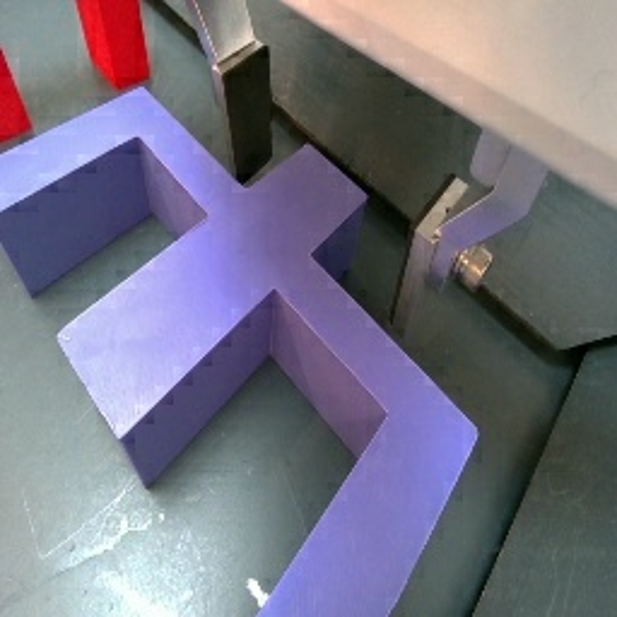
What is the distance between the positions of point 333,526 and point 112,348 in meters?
0.066

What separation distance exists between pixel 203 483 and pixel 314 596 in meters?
0.049

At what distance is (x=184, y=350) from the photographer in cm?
10.1

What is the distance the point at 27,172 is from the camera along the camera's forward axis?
0.123m

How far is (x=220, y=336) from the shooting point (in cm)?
10.4

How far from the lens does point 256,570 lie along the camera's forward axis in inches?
4.18

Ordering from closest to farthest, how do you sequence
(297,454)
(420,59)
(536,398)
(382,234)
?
1. (420,59)
2. (297,454)
3. (536,398)
4. (382,234)

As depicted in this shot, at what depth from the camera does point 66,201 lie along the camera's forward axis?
12.9 cm

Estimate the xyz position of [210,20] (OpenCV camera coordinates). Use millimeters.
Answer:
(-33, -79, 136)

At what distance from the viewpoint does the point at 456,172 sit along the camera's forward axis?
0.158m

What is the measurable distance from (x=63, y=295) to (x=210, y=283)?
0.067 metres

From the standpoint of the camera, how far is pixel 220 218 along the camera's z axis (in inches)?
4.90

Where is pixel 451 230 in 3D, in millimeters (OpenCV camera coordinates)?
(42, -16, 104)

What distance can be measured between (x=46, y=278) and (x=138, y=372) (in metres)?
0.070

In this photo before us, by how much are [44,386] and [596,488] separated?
172 millimetres

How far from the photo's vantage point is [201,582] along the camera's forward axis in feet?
0.339

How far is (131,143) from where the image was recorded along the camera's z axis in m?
0.138

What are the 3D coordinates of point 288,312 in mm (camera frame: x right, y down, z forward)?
(-4, 1, 115)

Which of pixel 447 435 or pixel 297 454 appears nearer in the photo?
pixel 447 435

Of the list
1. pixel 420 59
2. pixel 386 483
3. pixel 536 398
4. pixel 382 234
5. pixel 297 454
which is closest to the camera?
pixel 420 59

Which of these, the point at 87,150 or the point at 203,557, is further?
the point at 87,150

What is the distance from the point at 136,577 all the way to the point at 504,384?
0.443ft

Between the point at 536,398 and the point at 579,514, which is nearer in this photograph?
the point at 579,514
